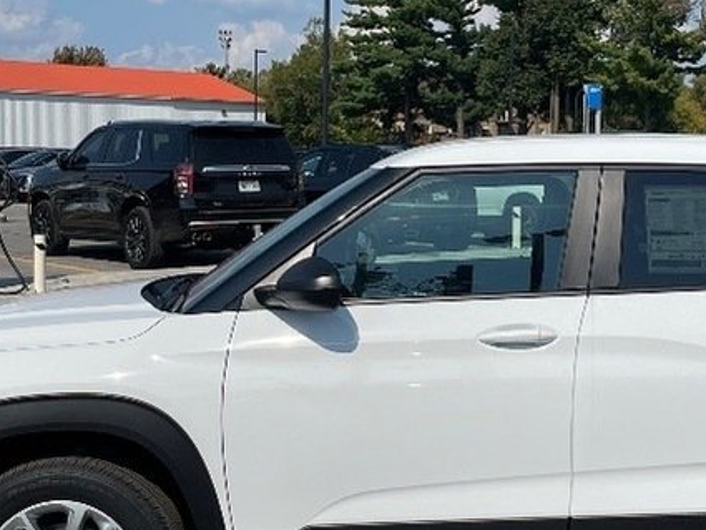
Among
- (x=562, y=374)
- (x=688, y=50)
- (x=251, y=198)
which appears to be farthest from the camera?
(x=688, y=50)

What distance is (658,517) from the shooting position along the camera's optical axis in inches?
172

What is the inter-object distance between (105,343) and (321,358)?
0.66 m

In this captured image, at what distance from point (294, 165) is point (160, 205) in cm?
178

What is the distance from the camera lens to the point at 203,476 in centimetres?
444

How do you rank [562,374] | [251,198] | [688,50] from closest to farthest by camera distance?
[562,374] < [251,198] < [688,50]

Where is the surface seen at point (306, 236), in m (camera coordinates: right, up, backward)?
(-0.14, 0.09, -4.57)

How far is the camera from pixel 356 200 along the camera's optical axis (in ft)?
15.1

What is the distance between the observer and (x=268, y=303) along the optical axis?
447 cm

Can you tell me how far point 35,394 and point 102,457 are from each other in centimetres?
30

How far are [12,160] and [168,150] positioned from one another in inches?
1109

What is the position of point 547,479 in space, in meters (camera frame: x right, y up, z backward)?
(0.58, -0.64, -4.39)

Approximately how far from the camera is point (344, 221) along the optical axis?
180 inches

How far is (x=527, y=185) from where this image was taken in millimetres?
4646

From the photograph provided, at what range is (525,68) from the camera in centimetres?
6979

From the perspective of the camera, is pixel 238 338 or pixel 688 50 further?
pixel 688 50

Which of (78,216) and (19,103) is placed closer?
(78,216)

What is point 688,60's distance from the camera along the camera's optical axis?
67725 mm

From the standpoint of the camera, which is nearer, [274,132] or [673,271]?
[673,271]

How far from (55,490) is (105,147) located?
1528cm

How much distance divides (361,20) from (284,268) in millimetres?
67981

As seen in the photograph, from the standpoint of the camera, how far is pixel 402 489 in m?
4.41

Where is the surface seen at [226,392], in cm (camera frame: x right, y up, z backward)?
(-38, -38, -443)
